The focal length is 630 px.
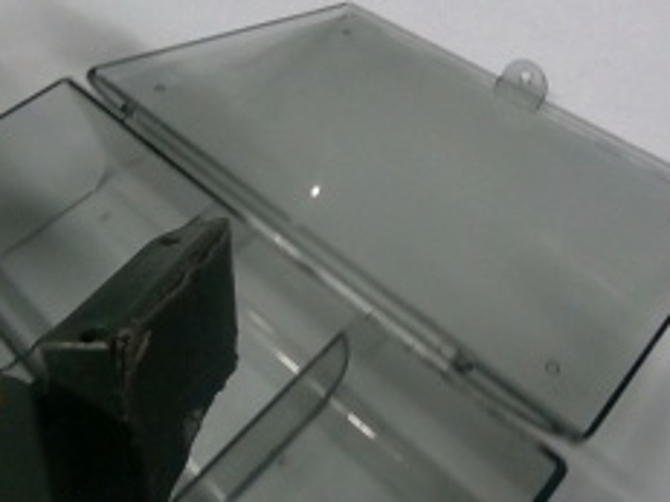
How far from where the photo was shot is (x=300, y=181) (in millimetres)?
226

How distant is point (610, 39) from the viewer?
9.97 inches

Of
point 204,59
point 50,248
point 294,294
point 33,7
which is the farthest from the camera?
point 33,7

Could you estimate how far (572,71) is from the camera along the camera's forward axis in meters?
0.244

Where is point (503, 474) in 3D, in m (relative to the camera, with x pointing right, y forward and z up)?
(0.044, 0.160, -0.058)

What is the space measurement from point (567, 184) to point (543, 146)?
0.019 metres

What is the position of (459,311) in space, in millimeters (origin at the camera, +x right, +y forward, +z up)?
(38, 189, -18)

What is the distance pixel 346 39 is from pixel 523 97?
0.268ft

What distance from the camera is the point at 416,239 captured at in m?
0.206

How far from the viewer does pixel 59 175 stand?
0.713 ft

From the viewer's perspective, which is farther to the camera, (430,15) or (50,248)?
(430,15)

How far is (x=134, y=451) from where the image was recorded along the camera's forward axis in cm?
7.0

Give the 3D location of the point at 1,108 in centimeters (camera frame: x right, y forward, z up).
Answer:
(-13.3, 26.5, 5.8)

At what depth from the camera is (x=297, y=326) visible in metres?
0.191

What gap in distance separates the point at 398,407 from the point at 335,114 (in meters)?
0.121

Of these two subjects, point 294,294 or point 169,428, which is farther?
point 294,294

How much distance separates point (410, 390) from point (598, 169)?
0.107 m

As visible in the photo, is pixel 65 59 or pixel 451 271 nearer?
pixel 451 271

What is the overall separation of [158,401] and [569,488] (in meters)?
0.124

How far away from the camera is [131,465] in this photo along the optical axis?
7.0cm

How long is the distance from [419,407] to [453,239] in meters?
0.059

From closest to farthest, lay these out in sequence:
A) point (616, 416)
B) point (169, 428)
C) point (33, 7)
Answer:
point (169, 428)
point (616, 416)
point (33, 7)

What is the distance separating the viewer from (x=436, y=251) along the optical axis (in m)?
0.203
